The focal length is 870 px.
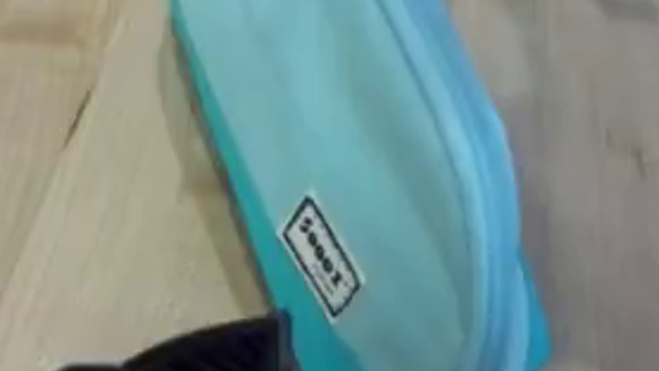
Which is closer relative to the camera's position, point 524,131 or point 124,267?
point 124,267

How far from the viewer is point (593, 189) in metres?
0.32

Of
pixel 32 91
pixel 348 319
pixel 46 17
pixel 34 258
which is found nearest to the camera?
pixel 348 319

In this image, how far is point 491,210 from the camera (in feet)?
0.68

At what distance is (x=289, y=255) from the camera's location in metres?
0.24

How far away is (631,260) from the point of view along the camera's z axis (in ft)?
1.00

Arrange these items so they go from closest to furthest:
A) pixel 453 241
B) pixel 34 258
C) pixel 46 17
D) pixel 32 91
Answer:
pixel 453 241
pixel 34 258
pixel 32 91
pixel 46 17

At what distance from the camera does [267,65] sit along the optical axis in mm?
248

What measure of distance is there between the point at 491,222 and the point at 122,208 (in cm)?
14.6

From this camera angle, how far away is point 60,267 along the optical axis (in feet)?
0.93

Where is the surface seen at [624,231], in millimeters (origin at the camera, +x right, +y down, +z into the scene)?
(105, 17, 312)

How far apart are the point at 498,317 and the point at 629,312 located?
9.8cm

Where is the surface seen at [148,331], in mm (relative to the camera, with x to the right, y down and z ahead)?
(-58, 47, 271)

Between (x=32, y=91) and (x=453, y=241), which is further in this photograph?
(x=32, y=91)

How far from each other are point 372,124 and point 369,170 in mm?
11

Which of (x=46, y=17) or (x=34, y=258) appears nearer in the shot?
(x=34, y=258)

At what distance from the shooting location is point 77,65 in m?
0.34

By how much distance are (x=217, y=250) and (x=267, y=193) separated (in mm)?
51

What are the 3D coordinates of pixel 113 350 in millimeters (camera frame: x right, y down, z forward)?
(-68, 52, 266)

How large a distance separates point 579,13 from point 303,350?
0.22 metres

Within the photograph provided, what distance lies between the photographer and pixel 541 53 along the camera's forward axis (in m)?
0.37

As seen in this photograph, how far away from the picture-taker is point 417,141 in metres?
0.21

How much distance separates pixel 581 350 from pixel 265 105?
129mm
